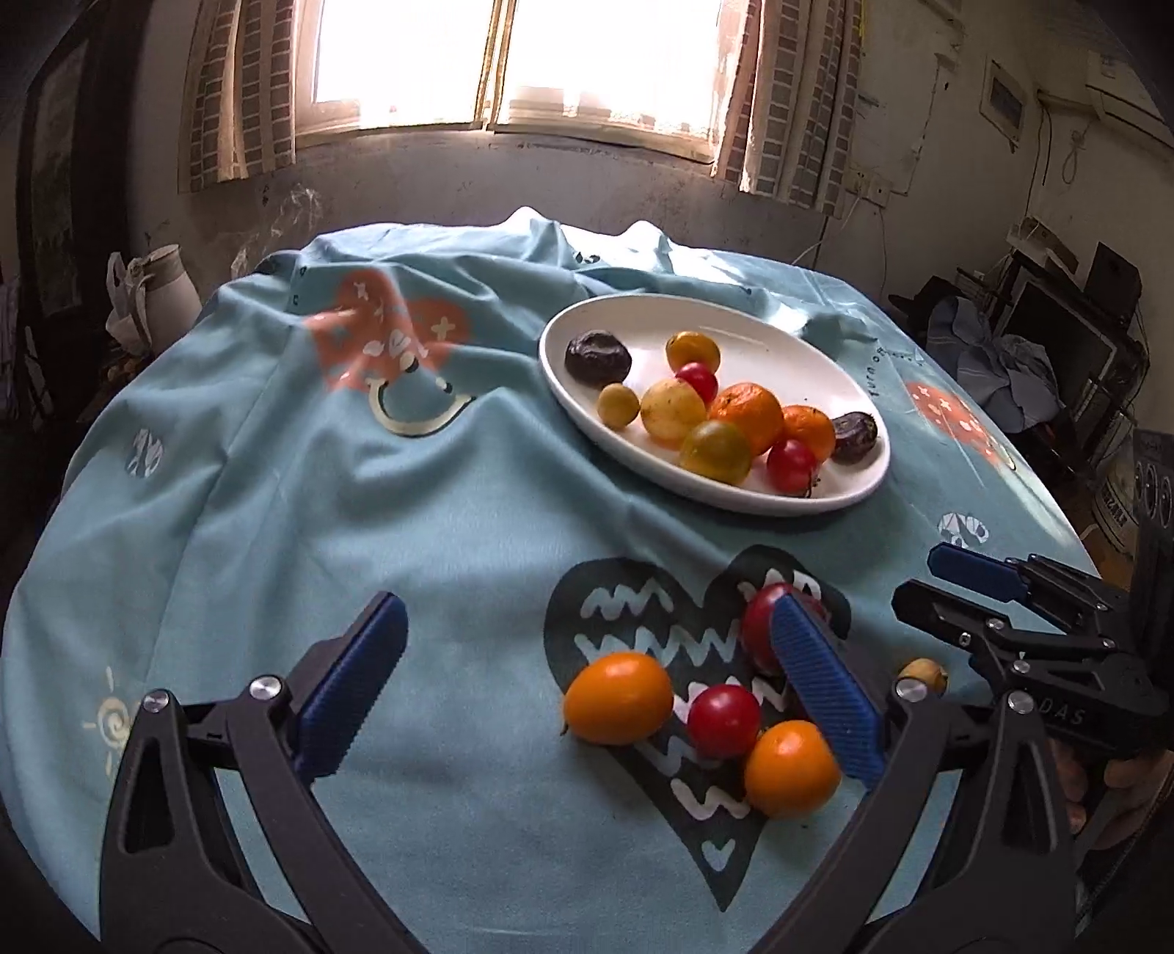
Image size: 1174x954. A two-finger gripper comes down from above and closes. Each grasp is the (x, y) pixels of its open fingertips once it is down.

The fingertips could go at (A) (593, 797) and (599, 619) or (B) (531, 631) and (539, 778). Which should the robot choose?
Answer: A

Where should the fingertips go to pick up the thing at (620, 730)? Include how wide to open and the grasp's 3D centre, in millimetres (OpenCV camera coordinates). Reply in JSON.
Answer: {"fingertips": [[611, 641], [616, 772]], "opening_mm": 53, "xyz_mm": [10, 88, 150]}

